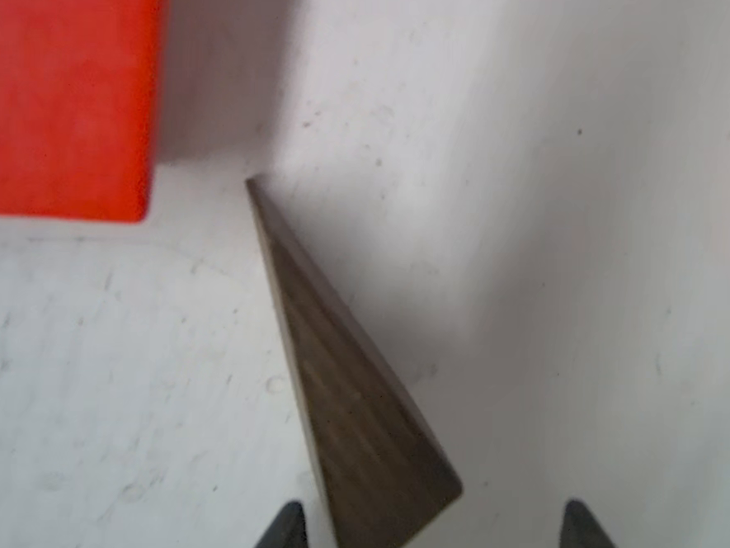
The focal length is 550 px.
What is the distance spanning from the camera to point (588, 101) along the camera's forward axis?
0.376ft

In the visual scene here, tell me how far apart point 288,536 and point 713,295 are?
0.429ft

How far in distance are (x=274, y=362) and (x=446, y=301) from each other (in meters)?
0.038

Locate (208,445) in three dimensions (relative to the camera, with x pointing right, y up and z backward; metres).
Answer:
(-0.030, -0.031, -0.119)

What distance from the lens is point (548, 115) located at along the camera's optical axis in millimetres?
113

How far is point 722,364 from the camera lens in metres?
0.163

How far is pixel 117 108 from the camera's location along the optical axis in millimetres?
64

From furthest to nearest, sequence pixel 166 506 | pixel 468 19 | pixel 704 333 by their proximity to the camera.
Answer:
1. pixel 704 333
2. pixel 166 506
3. pixel 468 19

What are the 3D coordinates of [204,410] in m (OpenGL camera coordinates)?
(-0.030, -0.024, -0.115)

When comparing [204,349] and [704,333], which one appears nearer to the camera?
[204,349]

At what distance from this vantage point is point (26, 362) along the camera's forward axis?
10.2 centimetres

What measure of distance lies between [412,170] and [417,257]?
0.058ft

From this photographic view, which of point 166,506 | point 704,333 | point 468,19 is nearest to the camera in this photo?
point 468,19

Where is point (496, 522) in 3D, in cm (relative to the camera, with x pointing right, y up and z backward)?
(3.7, -6.2, -15.5)

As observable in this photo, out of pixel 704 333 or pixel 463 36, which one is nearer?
pixel 463 36

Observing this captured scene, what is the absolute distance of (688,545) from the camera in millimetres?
194

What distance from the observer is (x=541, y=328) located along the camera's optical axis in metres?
0.135

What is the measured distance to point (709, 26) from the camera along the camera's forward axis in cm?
11.7

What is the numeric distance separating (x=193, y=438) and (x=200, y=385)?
1.1cm

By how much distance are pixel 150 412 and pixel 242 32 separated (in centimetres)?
6.7

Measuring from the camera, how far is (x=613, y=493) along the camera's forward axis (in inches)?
6.62

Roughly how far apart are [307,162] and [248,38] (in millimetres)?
22

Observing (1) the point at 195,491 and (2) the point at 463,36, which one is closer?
(2) the point at 463,36
